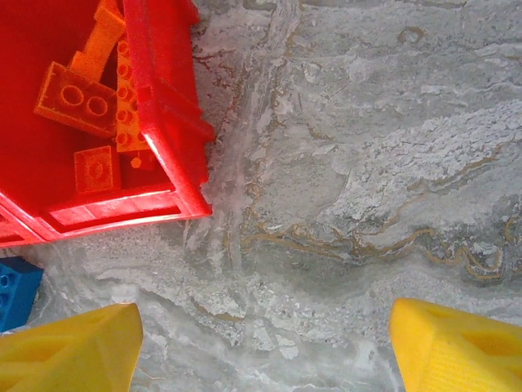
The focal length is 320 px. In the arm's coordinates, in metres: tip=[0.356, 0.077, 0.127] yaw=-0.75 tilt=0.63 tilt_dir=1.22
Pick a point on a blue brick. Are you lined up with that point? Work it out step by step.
Blue brick: at (20, 277)
Spot straight below the gripper: (313, 273)
Error right in the picture ≈ -0.219 m
Error up in the picture ≈ -0.002 m
Picture right, in the arm's axes = (cos(yaw), sin(yaw)) = (cos(-0.75), sin(-0.75)) = (0.732, -0.682)
Picture up, in the arm's axes = (-sin(yaw), cos(yaw)) = (0.682, 0.732)
Move = error right · picture right + error up · picture up = -0.219 · (0.732, -0.682) + (-0.002) · (0.682, 0.732) = (-0.162, 0.148) m
New position = tip + move = (0.356, 0.077) + (-0.162, 0.148) = (0.194, 0.225) m
Distance to move = √((-0.162)² + 0.148²) = 0.219 m
Lined up (within 0.02 m)? 0.219 ≥ 0.02, so no
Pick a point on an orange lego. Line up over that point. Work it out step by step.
Orange lego: at (96, 165)
Spot straight below the gripper: (313, 273)
Error right in the picture ≈ -0.150 m
Error up in the picture ≈ 0.077 m
Picture right, in the arm's axes = (cos(yaw), sin(yaw)) = (cos(-0.75), sin(-0.75)) = (0.732, -0.682)
Picture up, in the arm's axes = (-sin(yaw), cos(yaw)) = (0.682, 0.732)
Move = error right · picture right + error up · picture up = -0.150 · (0.732, -0.682) + 0.077 · (0.682, 0.732) = (-0.057, 0.159) m
New position = tip + move = (0.356, 0.077) + (-0.057, 0.159) = (0.299, 0.236) m
Distance to move = √((-0.057)² + 0.159²) = 0.169 m
Already lined up (within 0.02 m)? 0.169 ≥ 0.02, so no
